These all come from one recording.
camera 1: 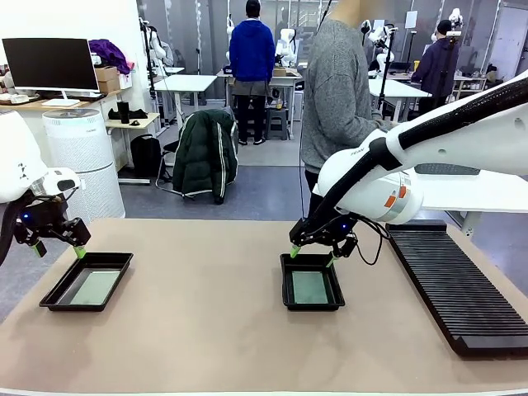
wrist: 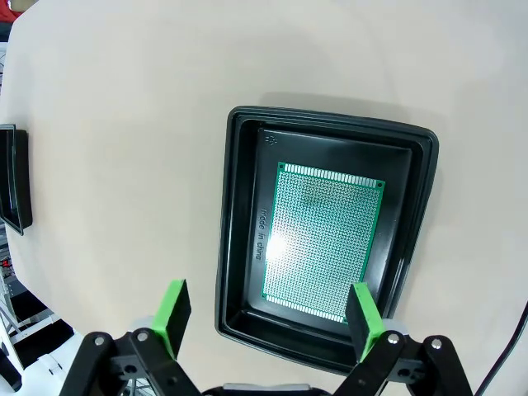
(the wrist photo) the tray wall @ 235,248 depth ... 23.1cm
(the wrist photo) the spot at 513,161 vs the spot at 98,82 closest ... The spot at 513,161
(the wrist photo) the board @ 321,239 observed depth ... 22.6cm
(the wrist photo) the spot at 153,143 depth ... 27.0cm
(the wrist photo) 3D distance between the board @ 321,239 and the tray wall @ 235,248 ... 6.8cm
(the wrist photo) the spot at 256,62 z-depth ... 21.7cm
